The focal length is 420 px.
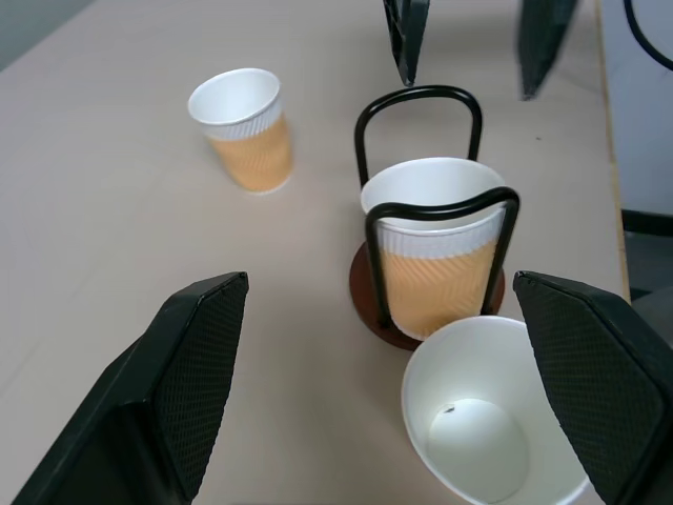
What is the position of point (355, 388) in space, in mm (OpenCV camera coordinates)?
(12, 82, 251)

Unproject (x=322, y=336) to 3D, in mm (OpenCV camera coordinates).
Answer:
(-10, 54, 275)

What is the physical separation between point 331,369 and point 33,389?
213 millimetres

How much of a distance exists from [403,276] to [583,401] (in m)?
0.132

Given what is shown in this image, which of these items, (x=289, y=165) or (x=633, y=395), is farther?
(x=289, y=165)

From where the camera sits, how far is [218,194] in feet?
1.225

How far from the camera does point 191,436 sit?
69 mm

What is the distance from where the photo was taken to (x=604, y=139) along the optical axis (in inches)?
13.42

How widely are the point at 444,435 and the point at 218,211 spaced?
252 mm

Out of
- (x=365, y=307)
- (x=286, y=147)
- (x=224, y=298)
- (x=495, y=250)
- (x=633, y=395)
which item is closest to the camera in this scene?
(x=633, y=395)

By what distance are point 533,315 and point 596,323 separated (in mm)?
25

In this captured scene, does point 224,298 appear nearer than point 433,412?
Yes

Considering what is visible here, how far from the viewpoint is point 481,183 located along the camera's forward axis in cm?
21.3

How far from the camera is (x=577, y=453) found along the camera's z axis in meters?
0.078

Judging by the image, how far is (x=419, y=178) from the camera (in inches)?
9.00

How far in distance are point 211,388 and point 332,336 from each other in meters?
0.199

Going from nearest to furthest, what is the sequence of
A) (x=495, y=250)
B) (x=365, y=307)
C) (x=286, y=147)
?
(x=495, y=250)
(x=365, y=307)
(x=286, y=147)

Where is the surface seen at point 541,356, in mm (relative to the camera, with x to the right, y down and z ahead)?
(45, 23, 92)

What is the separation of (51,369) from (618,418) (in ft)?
1.129

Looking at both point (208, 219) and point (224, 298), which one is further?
point (208, 219)

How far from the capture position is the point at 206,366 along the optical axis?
7.6 cm

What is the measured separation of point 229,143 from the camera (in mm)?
313

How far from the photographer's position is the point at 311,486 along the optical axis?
8.78 inches
